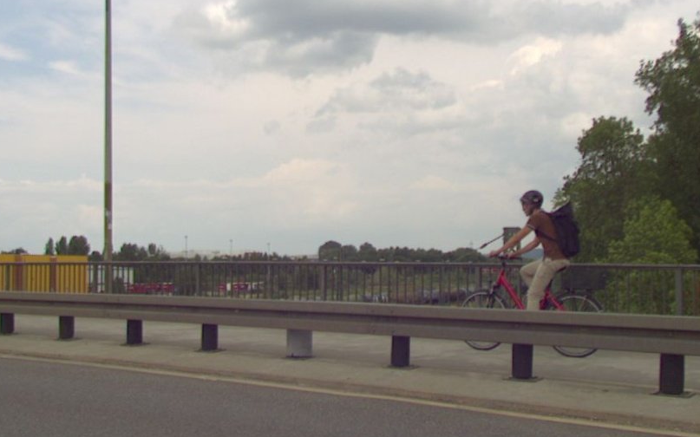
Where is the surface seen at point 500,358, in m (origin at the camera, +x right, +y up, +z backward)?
(1.67, -1.51, -9.72)

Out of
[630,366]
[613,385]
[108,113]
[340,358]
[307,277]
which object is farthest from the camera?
[108,113]

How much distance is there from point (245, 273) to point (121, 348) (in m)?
3.03

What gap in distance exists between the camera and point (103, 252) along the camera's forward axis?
51.2 ft

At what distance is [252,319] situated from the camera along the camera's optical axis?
373 inches

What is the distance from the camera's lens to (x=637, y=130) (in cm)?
8150

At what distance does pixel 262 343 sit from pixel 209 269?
126 inches

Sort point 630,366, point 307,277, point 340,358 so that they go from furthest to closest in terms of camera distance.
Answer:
point 307,277
point 340,358
point 630,366

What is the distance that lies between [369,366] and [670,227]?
168 feet

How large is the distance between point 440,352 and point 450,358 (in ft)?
1.76

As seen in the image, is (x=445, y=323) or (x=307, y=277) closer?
(x=445, y=323)

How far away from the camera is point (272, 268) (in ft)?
43.3

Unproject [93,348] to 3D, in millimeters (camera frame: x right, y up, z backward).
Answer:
(-3290, -1614, -10871)

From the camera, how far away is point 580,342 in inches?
292

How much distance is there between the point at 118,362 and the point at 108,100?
720cm

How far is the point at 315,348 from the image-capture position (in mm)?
9693

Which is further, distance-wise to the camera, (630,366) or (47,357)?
(47,357)

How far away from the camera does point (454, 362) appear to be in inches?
359

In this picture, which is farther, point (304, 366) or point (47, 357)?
point (47, 357)

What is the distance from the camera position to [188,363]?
9610 mm

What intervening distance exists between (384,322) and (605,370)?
2.19 metres

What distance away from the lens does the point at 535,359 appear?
9415 mm

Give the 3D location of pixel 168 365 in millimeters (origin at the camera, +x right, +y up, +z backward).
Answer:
(-2030, -1592, -9506)
